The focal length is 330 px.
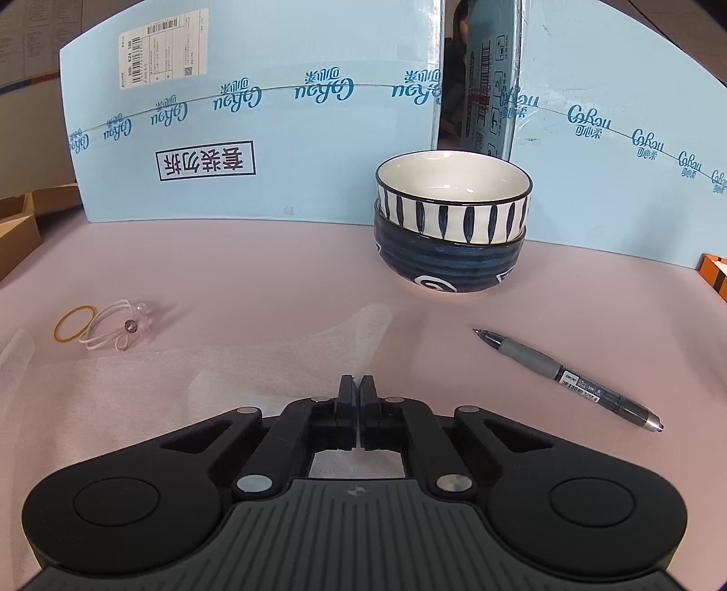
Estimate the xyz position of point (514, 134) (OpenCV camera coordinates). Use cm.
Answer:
(14.9, -15.6, 25.8)

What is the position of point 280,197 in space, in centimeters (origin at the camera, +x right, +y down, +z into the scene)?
(-7.5, -11.0, 33.3)

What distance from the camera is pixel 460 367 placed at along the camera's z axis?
18.5 centimetres

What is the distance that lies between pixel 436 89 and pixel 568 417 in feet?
0.879

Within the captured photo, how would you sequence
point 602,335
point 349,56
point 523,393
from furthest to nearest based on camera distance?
1. point 349,56
2. point 602,335
3. point 523,393

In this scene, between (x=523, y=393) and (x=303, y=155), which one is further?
(x=303, y=155)

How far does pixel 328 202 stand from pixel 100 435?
0.923 ft

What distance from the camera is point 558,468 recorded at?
5.5 centimetres

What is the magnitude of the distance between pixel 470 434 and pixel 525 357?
0.128 m

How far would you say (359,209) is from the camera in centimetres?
32.7

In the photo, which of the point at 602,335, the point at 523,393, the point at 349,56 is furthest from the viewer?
the point at 349,56

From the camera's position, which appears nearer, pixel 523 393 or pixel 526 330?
pixel 523 393

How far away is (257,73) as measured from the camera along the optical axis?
255 millimetres

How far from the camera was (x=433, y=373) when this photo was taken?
18.2cm

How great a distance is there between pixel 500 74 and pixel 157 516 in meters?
0.374

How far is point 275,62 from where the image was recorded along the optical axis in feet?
0.812

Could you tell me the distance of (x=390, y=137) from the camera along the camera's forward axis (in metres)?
0.279

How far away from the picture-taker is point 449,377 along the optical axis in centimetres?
18.0

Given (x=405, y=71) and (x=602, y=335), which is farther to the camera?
(x=405, y=71)

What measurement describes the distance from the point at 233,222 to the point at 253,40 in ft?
0.647

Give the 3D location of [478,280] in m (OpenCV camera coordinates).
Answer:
(0.084, -0.016, 0.216)

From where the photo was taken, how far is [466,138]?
1.286 feet

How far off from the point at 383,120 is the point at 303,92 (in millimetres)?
78
